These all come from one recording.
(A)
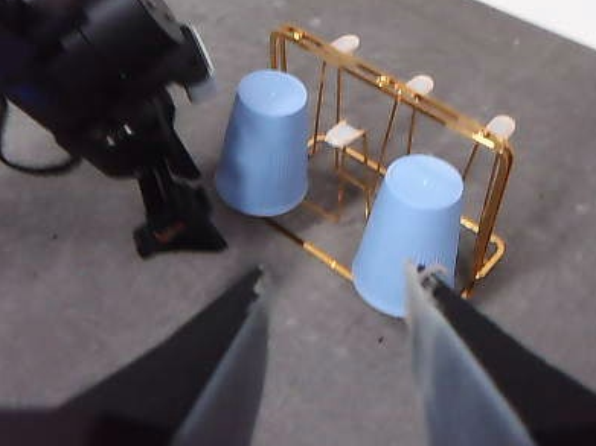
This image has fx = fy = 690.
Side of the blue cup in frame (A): right.
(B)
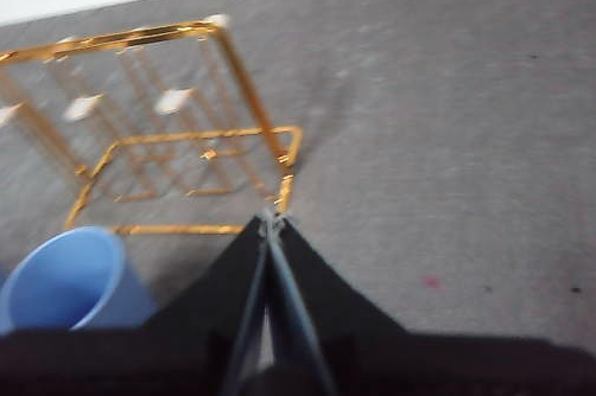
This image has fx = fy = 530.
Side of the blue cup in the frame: left.
